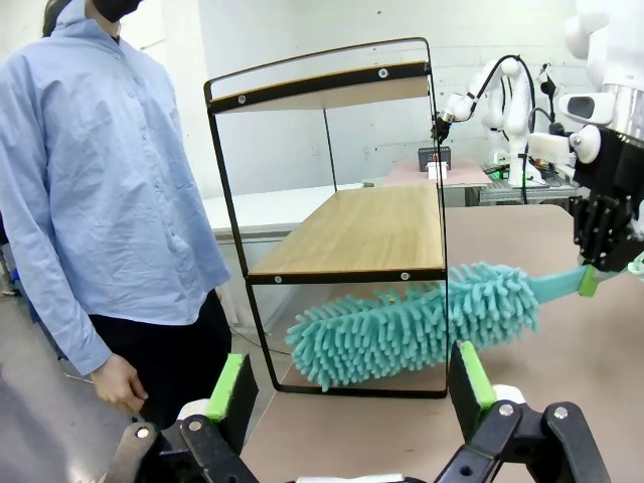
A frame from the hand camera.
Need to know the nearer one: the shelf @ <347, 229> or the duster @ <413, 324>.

duster

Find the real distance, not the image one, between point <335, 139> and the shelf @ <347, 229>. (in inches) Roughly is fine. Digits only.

130

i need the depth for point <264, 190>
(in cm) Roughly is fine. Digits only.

242

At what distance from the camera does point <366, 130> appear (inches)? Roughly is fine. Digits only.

137

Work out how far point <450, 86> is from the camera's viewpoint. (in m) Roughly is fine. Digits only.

3.08

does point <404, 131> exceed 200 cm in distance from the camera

yes

